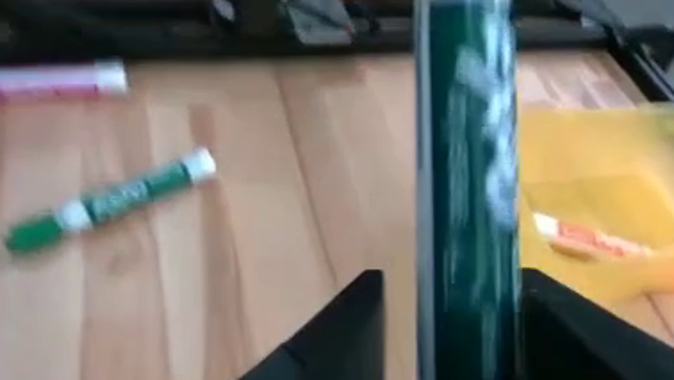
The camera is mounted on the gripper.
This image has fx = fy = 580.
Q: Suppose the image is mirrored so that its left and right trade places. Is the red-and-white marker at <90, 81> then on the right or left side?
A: right
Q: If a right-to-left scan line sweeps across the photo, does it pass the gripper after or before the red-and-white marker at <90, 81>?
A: before
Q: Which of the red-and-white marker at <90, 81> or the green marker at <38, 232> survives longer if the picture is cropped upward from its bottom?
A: the red-and-white marker
